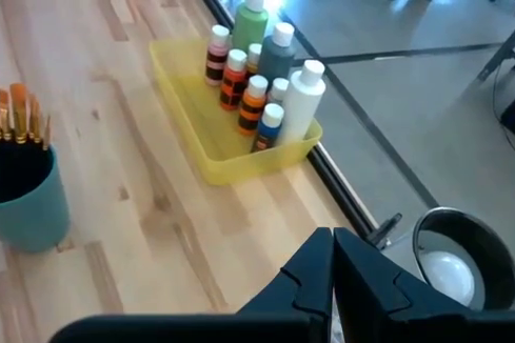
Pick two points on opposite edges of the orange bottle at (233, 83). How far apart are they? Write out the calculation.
Actual size ~ 10.2 cm
Endpoints: (227, 110), (241, 50)
Size in the image = sqrt((241 - 227)**2 + (110 - 50)**2) = 62 px
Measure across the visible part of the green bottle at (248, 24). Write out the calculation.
Actual size ~ 4.7 cm
Endpoints: (235, 22), (265, 27)
Size in the image = sqrt((265 - 235)**2 + (27 - 22)**2) = 30 px
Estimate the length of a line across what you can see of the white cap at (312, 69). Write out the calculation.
Actual size ~ 3.4 cm
Endpoints: (307, 85), (316, 60)
Size in the image = sqrt((316 - 307)**2 + (85 - 60)**2) = 27 px
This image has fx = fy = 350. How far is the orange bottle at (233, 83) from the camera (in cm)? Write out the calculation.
Distance = focal length * actual size / size in the image = 350 * 10.2 / 62 = 57.6 cm
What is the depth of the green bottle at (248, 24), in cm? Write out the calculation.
Distance = focal length * actual size / size in the image = 350 * 4.7 / 30 = 54.8 cm
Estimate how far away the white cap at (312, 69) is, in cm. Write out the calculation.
Distance = focal length * actual size / size in the image = 350 * 3.4 / 27 = 44.1 cm
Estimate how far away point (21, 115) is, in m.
0.30
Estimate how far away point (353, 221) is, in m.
0.52
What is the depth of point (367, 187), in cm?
173.8
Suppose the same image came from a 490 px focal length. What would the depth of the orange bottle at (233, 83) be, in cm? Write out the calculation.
Distance = focal length * actual size / size in the image = 490 * 10.2 / 62 = 80.6 cm
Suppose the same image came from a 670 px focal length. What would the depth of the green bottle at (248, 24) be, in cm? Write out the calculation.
Distance = focal length * actual size / size in the image = 670 * 4.7 / 30 = 105.0 cm
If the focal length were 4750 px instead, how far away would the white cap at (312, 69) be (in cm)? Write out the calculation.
Distance = focal length * actual size / size in the image = 4750 * 3.4 / 27 = 598.1 cm
